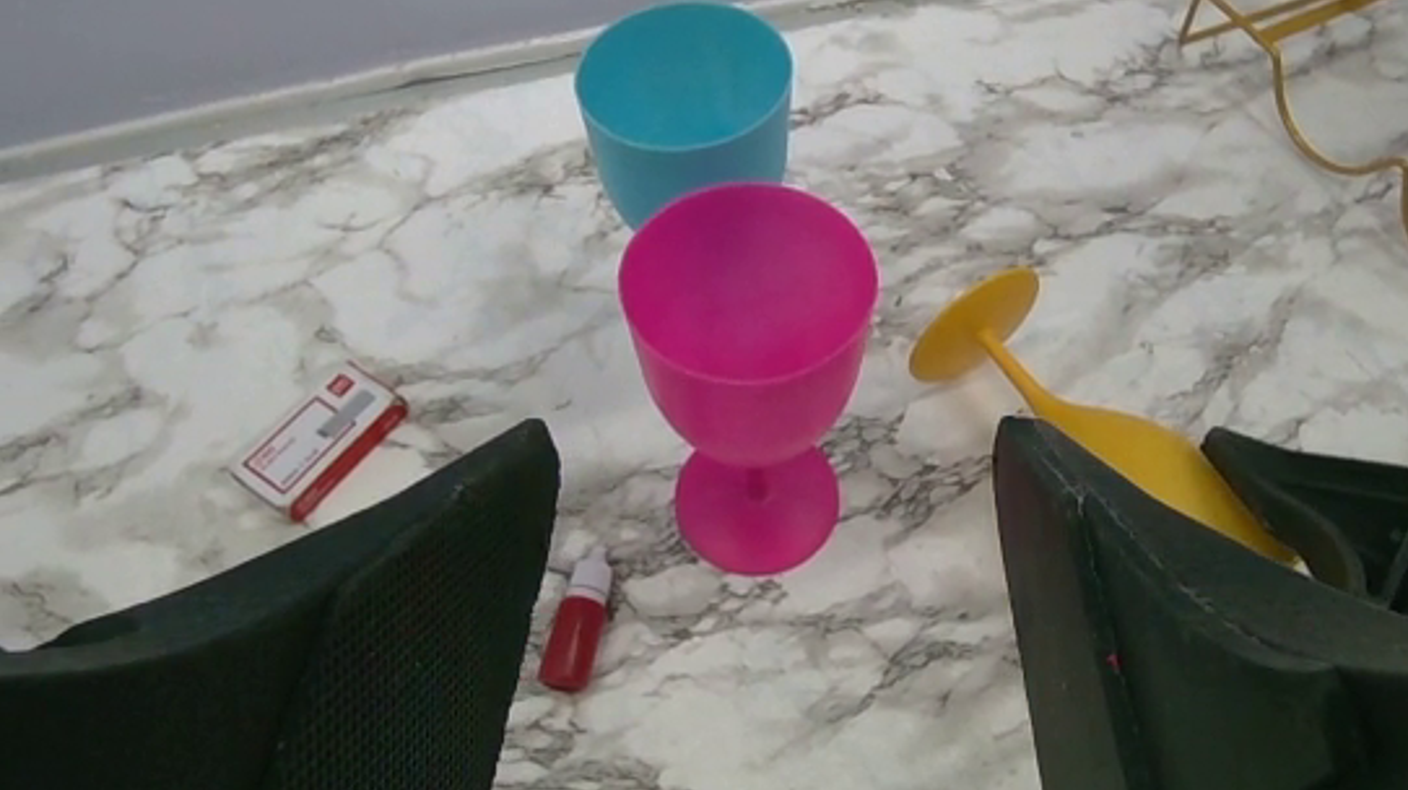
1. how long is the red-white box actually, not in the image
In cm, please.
6.9
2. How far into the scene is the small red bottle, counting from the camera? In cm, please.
40.8
